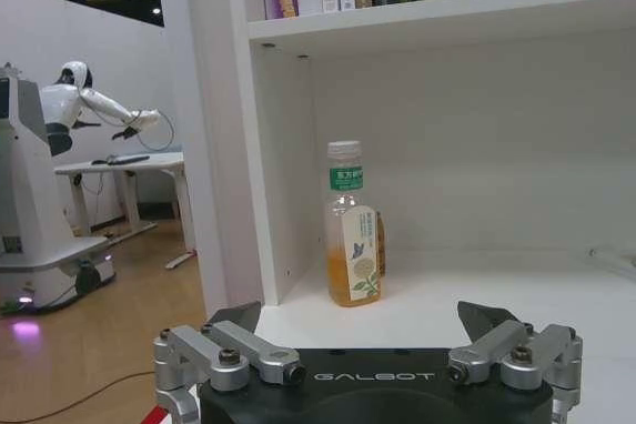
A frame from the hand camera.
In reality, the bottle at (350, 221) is 6 centimeters wide.
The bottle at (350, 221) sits 52 centimeters from the camera.
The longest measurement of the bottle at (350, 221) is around 20 centimeters.
